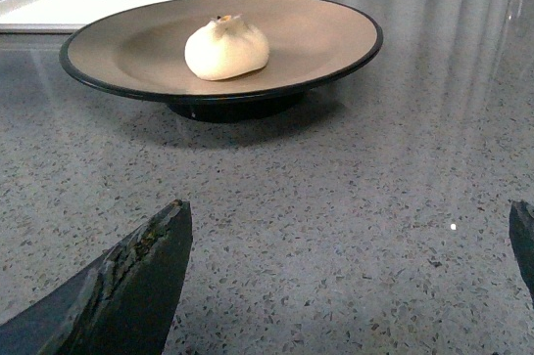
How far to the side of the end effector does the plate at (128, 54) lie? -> 5.8 inches left
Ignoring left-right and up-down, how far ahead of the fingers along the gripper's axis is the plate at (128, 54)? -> 8.2 inches
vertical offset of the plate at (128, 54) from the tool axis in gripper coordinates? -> 1.3 inches down
